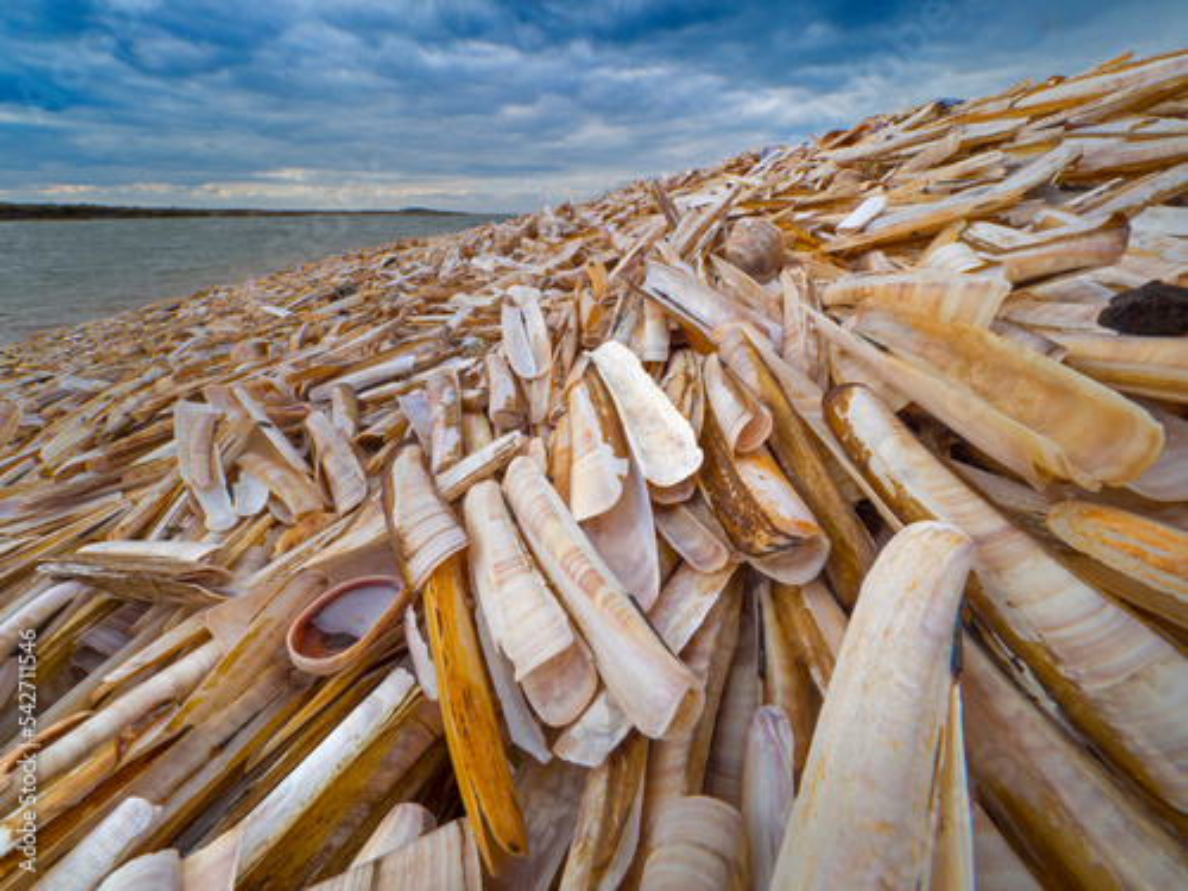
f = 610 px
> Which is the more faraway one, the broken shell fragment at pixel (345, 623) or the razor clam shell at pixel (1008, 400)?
the broken shell fragment
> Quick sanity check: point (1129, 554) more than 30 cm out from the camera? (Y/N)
N
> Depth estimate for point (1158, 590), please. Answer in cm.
15 cm
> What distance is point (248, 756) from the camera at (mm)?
183 mm
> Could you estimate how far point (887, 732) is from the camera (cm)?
12 cm
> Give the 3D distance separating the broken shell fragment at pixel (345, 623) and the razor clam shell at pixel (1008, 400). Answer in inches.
9 in
